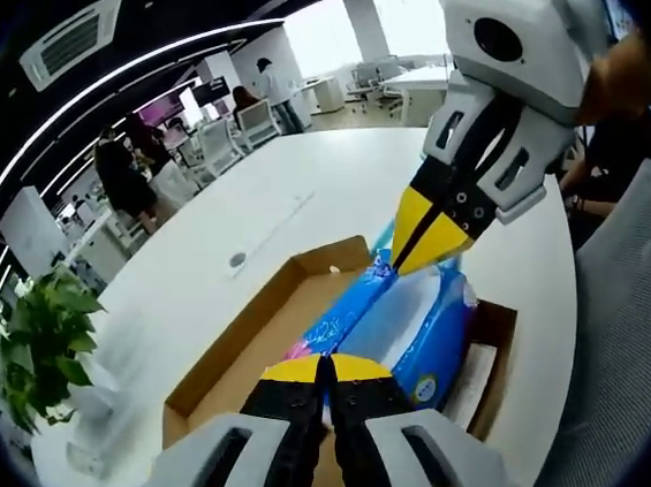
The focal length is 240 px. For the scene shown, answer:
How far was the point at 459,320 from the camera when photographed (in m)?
0.13

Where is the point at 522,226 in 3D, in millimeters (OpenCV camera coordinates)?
(338, -31, 317)

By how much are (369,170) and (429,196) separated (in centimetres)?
50.0

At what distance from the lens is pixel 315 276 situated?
35.6 centimetres

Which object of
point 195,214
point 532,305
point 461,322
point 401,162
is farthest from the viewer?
point 195,214

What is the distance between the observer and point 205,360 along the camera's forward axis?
0.883ft

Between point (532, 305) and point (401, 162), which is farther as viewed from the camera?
point (401, 162)

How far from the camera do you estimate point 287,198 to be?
0.61m

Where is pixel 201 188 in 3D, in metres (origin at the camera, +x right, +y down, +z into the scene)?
(-1.494, -0.667, 2.607)

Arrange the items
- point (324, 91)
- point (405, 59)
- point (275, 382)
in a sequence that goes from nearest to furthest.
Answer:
point (275, 382) < point (405, 59) < point (324, 91)

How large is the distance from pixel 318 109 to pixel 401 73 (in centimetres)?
202.9

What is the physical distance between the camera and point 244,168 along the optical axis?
94.0 centimetres

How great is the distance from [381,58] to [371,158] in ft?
14.82

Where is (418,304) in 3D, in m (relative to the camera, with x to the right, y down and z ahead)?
(0.056, 0.037, 0.136)

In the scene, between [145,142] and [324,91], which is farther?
[324,91]

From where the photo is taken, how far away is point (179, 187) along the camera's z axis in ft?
7.45

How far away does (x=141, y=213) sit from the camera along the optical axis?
204.4 centimetres

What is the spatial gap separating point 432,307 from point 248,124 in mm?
3068

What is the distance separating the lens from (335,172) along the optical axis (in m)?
0.64

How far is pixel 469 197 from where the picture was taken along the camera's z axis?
10.7 centimetres

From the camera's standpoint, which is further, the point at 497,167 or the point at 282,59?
the point at 282,59

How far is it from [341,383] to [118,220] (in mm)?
3166

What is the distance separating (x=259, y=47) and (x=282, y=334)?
22.492 ft
